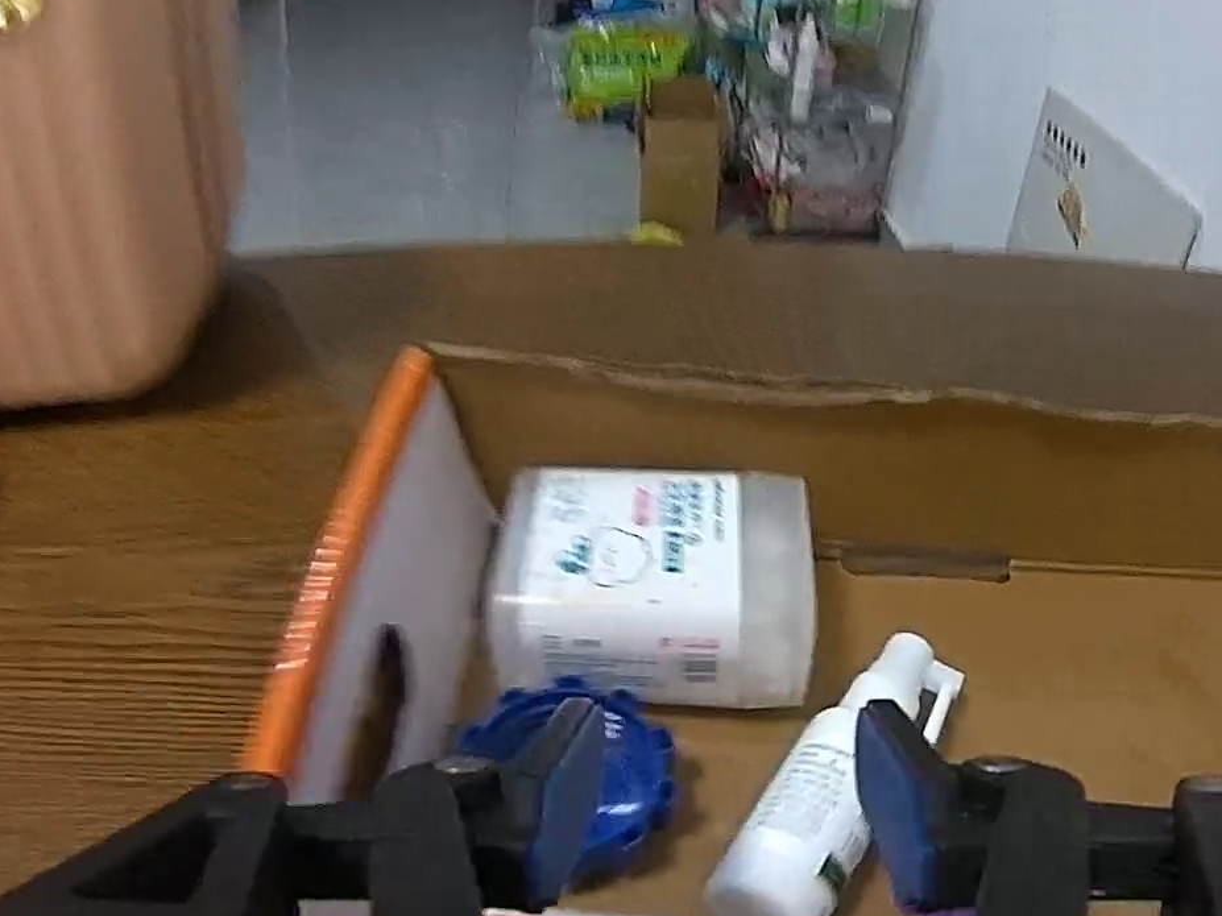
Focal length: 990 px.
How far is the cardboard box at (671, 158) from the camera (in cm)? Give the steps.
Actual size ≈ 16.6 cm
Opposite edges: (640, 158), (722, 159)
Apparent size = √((722 − 640)² + (159 − 158)²) = 82 px
Distance = focal length × actual size / apparent size = 990 × 16.6 / 82 = 200.4 cm
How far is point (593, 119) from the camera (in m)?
2.535
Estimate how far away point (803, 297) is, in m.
0.442
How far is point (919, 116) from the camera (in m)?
1.808
